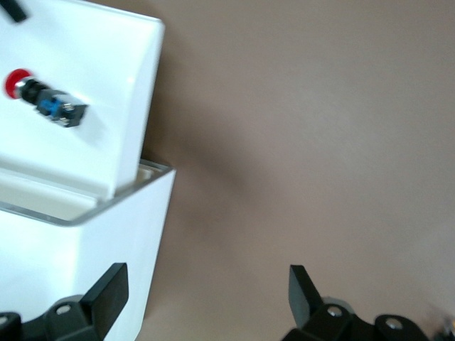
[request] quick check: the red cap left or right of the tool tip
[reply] Left.
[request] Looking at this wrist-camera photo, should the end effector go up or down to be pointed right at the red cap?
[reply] Up.
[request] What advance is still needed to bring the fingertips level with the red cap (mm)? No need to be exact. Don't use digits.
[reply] One hundred seventy-four millimetres.
